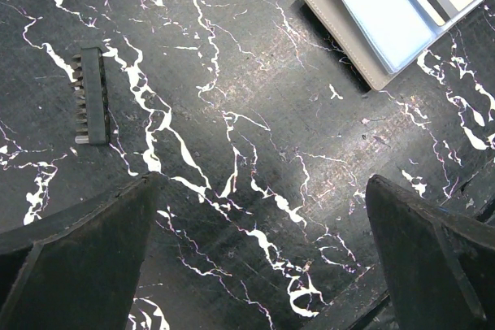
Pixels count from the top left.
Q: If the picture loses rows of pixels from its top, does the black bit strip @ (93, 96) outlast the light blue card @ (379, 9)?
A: Yes.
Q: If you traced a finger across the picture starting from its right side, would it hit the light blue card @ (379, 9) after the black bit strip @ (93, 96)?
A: No.
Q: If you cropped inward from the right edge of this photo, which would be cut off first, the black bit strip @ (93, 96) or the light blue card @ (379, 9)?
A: The light blue card.
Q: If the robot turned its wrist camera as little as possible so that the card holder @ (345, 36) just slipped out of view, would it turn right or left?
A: Left.
